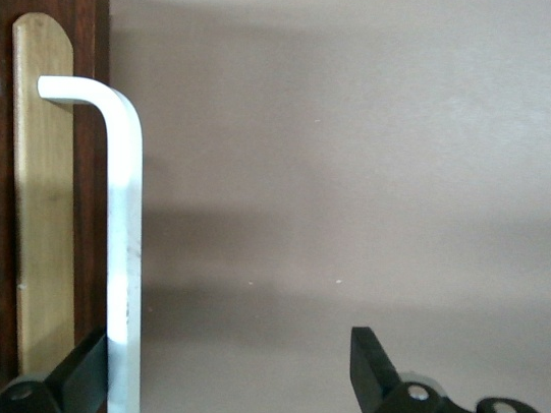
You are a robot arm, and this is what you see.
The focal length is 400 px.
(1) Q: how far are the fingertips from the handle bar at pixel x=124, y=259 (m)? Format: JSON
Solution: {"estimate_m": 0.065}
